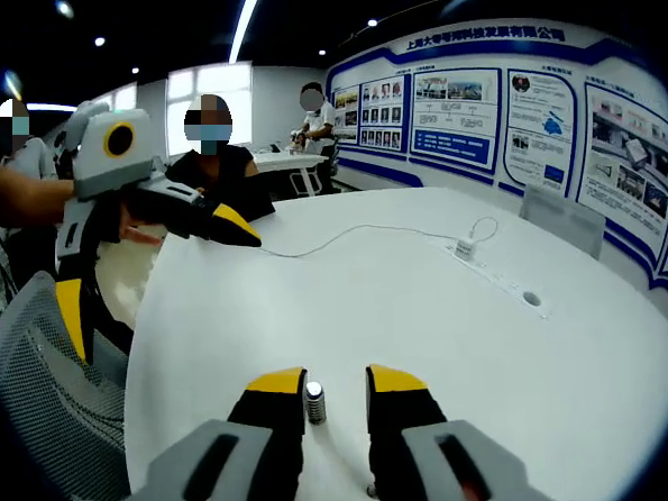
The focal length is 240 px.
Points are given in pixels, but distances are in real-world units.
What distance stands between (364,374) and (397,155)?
10.262ft

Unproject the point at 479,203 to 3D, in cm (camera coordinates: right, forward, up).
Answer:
(61.0, 84.8, 20.0)

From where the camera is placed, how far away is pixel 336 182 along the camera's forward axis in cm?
449.8

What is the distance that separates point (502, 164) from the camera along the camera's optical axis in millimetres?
1639

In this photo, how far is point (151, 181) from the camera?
0.528ft

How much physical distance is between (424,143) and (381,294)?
2.658m

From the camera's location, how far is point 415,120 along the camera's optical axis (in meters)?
2.421

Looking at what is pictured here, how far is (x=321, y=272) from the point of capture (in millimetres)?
385

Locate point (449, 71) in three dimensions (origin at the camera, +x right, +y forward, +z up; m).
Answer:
(1.199, 1.740, 1.900)

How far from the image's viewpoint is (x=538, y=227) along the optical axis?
0.664 metres

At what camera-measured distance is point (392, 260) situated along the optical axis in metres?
0.422

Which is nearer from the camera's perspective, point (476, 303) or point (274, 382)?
point (274, 382)

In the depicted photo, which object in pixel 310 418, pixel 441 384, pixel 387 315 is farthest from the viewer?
pixel 387 315

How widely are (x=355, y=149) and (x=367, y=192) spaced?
326.2 centimetres

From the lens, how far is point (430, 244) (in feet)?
1.595

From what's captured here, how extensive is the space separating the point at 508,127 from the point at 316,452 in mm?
2373

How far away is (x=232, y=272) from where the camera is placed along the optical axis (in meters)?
0.381

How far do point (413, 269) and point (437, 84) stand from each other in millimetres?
2624

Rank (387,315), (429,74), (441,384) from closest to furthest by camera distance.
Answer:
(441,384) < (387,315) < (429,74)

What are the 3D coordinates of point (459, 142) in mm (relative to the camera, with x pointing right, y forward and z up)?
(1273, 1994, 1117)

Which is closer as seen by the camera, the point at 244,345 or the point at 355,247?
the point at 244,345

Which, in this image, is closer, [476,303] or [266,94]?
[476,303]

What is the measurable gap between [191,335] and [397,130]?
3.175 m
